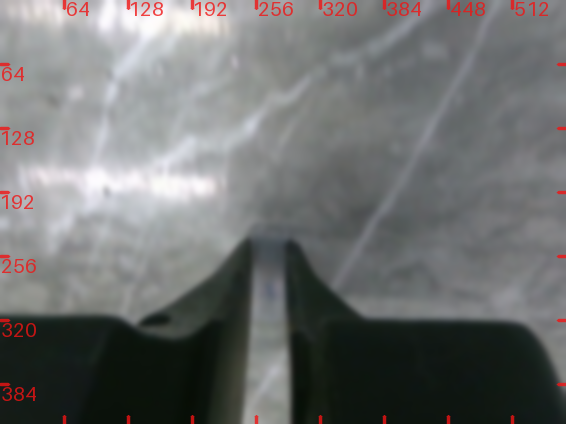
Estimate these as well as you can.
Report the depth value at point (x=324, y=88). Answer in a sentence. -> Its depth is about 5.0 inches.
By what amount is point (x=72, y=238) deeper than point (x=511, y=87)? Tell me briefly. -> Roughly 1.0 inches farther from the camera.
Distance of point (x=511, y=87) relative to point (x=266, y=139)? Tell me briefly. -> Roughly 3.4 inches in a straight line.
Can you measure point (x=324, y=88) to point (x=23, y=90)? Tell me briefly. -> roughly 4.1 inches
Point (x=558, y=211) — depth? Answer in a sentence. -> I'd say 5.7 inches.
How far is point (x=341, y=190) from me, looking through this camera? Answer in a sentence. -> I'd estimate 5.6 inches.
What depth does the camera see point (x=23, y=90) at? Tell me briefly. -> Roughly 5.1 inches from the viewpoint.
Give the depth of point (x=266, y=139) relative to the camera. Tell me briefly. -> About 5.3 inches from the camera.
